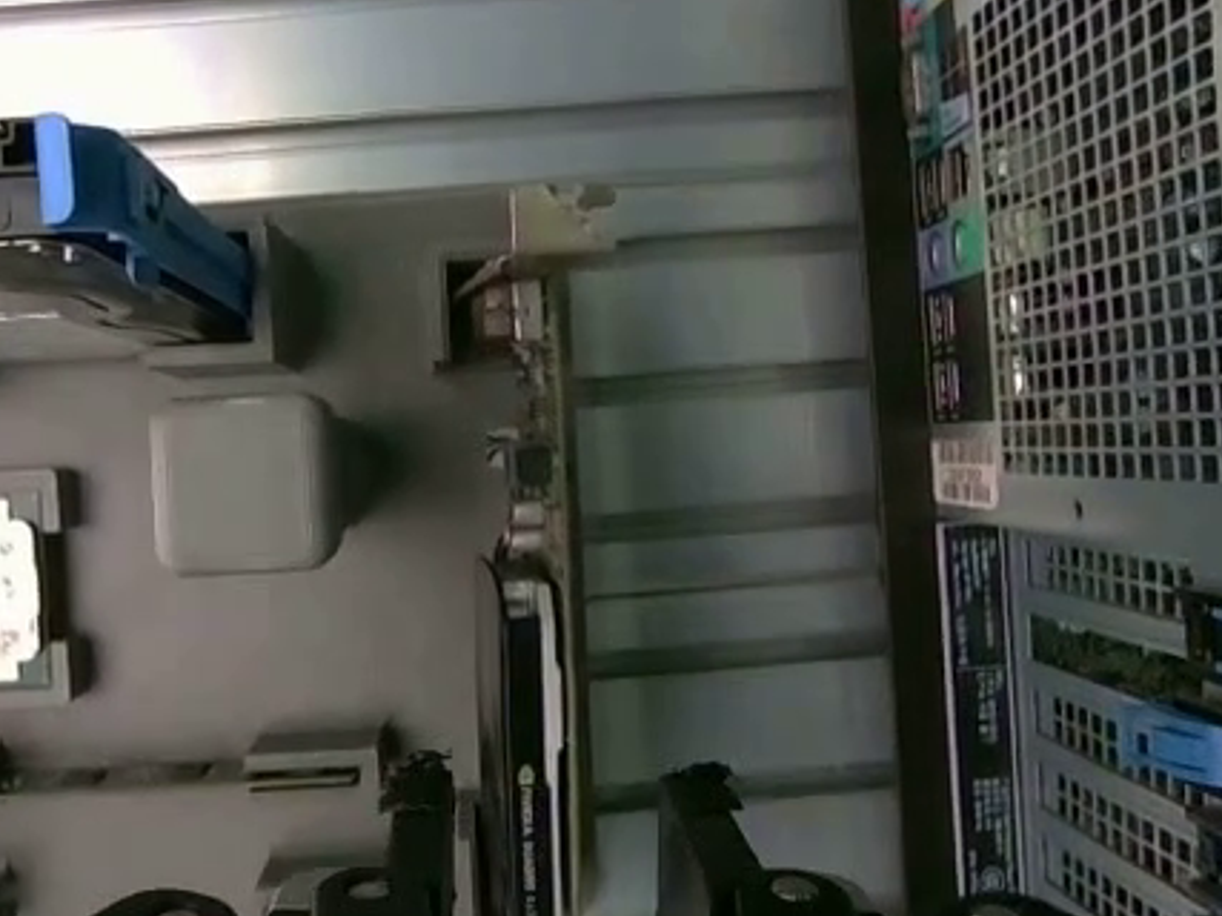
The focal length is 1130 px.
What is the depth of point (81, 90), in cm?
32.3
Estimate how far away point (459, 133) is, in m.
0.324
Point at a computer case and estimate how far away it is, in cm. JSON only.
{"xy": [1100, 198], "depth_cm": 22.0}
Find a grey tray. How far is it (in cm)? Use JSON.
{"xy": [155, 656], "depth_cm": 32.0}
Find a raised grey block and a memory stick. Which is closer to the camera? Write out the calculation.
Raised grey block: at (247, 479), depth ≈ 18.0 cm
Memory stick: at (127, 774), depth ≈ 30.9 cm
Comparison: 18.0 < 30.9
Answer: raised grey block
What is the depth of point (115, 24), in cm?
32.3
